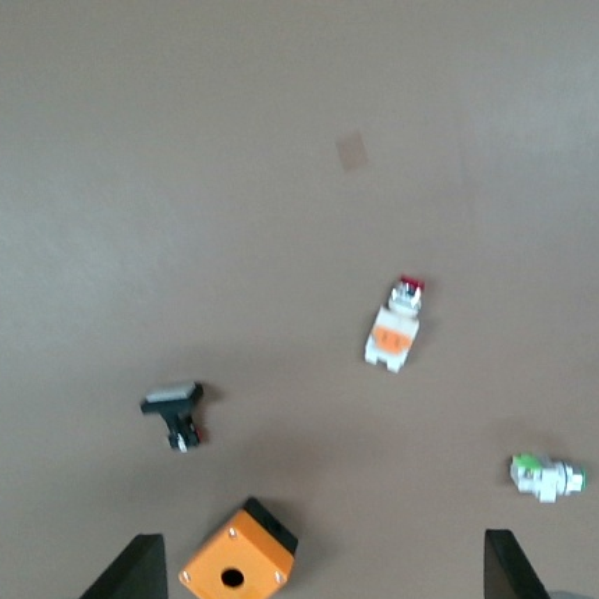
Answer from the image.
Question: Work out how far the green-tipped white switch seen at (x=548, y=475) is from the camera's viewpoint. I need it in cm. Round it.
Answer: 49 cm

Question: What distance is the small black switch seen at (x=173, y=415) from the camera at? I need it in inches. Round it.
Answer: 20 in

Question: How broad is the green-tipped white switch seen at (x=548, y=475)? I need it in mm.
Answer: 39 mm

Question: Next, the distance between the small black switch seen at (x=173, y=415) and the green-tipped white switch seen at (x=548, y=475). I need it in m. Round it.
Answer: 0.35 m

